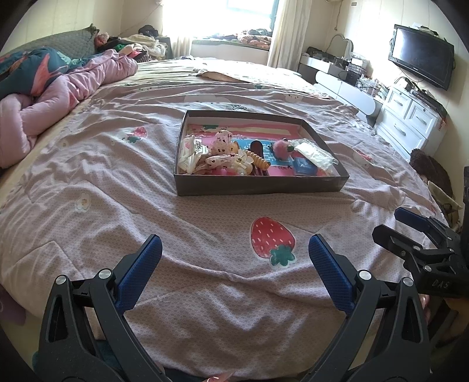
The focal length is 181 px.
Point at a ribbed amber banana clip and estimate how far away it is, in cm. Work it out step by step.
Location: (259, 160)
Opposite edges: (246, 154), (267, 168)
Apparent span = √((267 - 246)² + (168 - 154)²) = 25 px
Physical span ≈ 4.4 cm
Depth = focal length × physical span / apparent span = 181 × 4.4 / 25 = 31.9 cm
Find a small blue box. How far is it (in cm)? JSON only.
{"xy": [305, 168], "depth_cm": 30.2}
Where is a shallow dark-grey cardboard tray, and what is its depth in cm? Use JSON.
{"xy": [258, 188], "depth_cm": 26.2}
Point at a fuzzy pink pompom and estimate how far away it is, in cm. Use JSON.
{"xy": [282, 148], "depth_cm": 32.7}
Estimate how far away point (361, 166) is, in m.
0.383
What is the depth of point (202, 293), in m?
0.157
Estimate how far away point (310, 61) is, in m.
1.976
